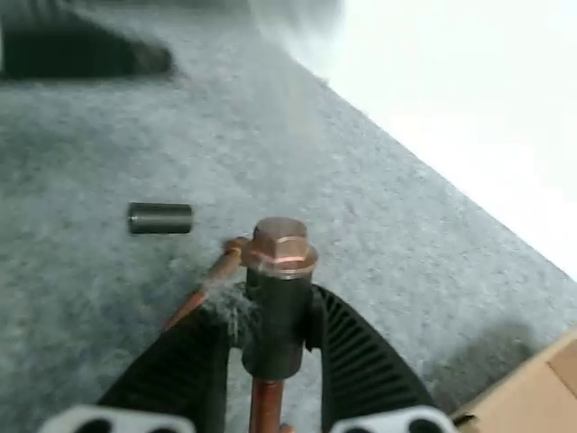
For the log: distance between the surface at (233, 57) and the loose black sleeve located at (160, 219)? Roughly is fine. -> 25 cm
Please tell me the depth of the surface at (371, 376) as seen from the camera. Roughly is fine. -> 9 cm
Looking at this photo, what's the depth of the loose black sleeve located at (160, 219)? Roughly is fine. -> 22 cm
